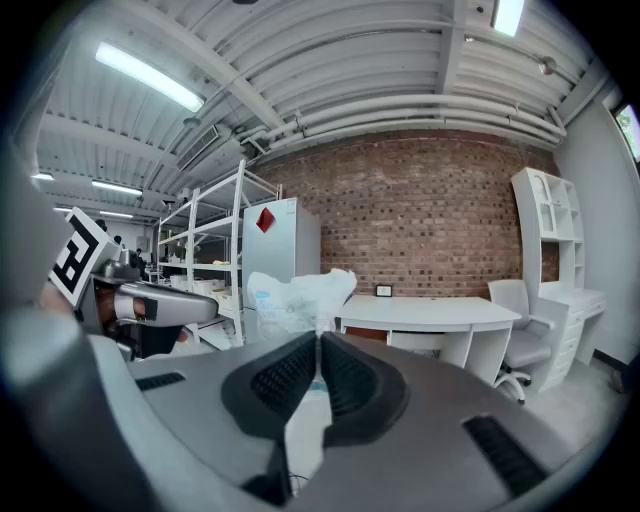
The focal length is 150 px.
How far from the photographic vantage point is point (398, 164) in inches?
52.89

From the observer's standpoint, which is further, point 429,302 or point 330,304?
point 429,302

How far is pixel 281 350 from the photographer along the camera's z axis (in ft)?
0.251

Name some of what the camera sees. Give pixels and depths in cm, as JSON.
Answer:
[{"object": "wad", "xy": [295, 295], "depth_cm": 12.1}]

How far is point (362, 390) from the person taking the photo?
0.196ft

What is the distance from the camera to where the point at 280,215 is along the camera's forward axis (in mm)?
1058

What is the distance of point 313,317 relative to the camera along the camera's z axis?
107 millimetres

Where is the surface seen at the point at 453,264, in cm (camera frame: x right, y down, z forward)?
(123.1, 7.1, 115.0)

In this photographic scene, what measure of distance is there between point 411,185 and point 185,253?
3.246 m

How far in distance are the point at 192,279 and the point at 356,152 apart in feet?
8.102

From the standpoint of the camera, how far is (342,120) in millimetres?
1289

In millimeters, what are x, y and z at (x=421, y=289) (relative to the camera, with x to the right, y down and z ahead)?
(933, 306, 1252)

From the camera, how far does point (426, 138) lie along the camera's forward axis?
122.7cm

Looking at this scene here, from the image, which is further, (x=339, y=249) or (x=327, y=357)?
(x=339, y=249)

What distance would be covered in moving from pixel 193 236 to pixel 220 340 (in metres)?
1.296

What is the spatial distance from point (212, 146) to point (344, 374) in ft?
8.814

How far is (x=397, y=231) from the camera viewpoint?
4.412 ft

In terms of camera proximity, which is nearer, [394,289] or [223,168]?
[394,289]
